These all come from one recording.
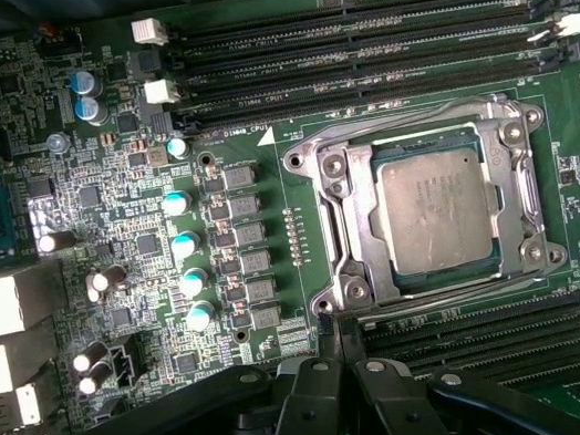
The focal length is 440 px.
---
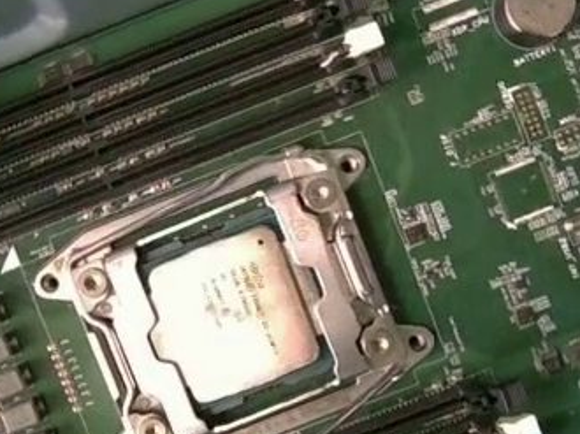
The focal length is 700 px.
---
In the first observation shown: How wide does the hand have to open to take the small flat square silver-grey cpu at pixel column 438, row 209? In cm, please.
From the image, the width of the small flat square silver-grey cpu at pixel column 438, row 209 is estimated at 4.1 centimetres.
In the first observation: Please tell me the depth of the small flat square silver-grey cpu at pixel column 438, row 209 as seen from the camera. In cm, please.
From the look of it, the small flat square silver-grey cpu at pixel column 438, row 209 is 16.3 centimetres from the camera.
